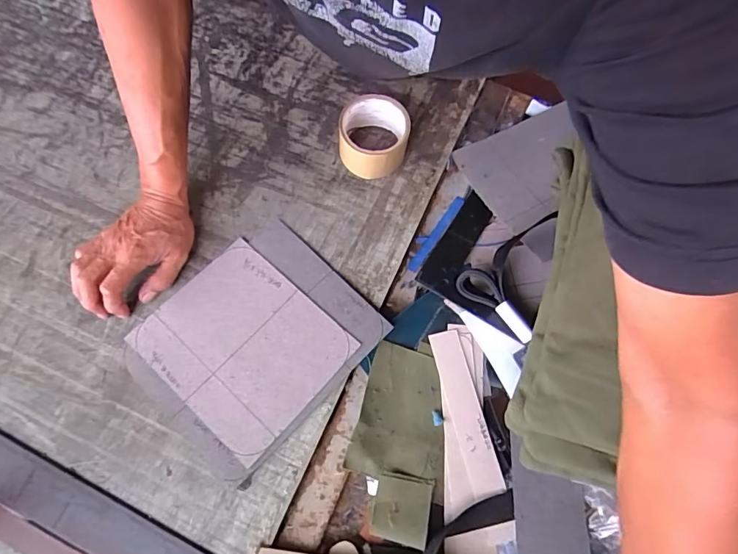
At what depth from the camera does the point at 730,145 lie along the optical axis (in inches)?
7.31

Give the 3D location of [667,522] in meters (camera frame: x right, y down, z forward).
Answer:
(0.174, 0.143, 0.263)

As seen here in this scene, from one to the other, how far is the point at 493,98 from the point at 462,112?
65mm

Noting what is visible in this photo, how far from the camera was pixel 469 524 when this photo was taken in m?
0.43

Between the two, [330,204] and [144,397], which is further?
[330,204]

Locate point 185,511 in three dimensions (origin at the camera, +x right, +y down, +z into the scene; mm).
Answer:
(-172, 220, 412)

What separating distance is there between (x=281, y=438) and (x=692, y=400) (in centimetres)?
33.8

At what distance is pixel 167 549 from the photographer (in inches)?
15.71

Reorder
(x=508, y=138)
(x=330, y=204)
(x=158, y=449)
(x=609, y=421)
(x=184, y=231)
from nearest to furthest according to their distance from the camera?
(x=609, y=421), (x=158, y=449), (x=184, y=231), (x=330, y=204), (x=508, y=138)

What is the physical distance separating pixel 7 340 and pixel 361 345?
1.229 feet

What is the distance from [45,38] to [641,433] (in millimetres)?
847

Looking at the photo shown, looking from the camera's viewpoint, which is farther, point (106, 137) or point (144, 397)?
point (106, 137)

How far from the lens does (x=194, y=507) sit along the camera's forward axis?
1.358 ft

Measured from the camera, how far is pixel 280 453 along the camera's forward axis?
43.4 cm

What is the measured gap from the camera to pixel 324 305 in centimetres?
48.7

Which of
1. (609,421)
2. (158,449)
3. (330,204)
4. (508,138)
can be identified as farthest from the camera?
(508,138)

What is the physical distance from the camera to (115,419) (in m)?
0.44

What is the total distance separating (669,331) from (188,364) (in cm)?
41.6

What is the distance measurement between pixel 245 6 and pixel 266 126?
233mm

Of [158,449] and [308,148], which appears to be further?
[308,148]

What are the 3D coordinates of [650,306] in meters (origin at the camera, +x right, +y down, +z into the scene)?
(0.144, 0.015, 0.231)

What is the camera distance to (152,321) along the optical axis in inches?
18.50

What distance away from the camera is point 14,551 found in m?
0.39
